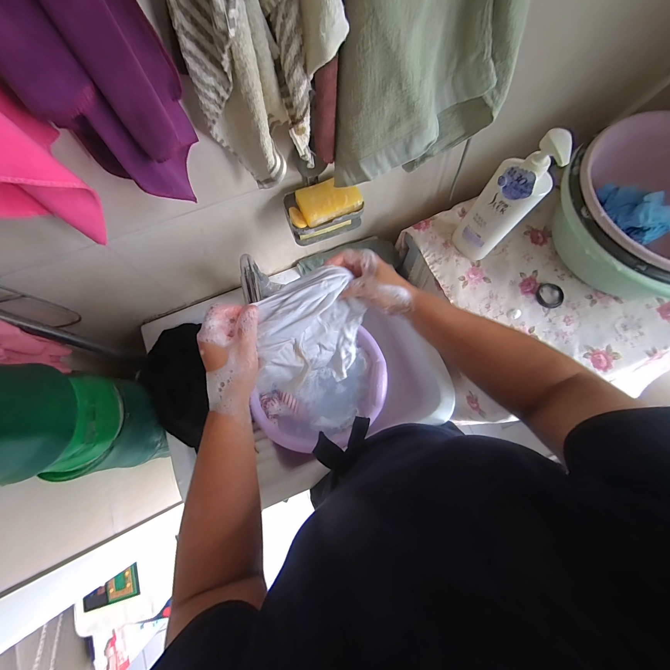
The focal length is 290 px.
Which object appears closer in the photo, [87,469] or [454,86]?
[454,86]

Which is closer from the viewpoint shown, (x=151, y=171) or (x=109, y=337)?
(x=151, y=171)

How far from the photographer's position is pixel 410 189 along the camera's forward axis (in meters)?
0.672

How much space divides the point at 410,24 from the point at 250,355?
0.363 metres

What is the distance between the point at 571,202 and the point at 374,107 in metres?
0.444

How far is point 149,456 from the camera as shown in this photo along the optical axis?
2.061 feet

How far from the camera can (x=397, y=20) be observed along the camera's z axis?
0.269 meters

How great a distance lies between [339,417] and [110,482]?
531mm

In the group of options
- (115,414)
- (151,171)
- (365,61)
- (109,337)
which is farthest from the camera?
(109,337)

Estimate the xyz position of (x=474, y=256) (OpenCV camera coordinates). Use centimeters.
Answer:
(31.0, -17.3, 64.2)

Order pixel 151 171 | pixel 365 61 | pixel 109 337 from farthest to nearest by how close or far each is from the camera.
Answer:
pixel 109 337 > pixel 151 171 > pixel 365 61

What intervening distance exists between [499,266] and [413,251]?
0.618 feet

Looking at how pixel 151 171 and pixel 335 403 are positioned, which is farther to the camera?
pixel 335 403

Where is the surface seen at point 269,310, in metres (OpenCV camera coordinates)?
(-0.080, -0.029, 0.353)

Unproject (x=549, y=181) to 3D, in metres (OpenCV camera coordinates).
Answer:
(0.334, -0.239, 0.452)

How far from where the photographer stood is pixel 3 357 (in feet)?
1.575

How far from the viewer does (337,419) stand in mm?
720

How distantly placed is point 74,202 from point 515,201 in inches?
24.54

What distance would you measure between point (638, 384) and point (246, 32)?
3.306 feet

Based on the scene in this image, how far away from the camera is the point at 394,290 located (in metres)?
0.373

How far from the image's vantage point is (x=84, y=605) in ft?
2.853

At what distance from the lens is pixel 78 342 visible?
0.598 m

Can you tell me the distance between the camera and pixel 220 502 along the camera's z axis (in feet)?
0.993
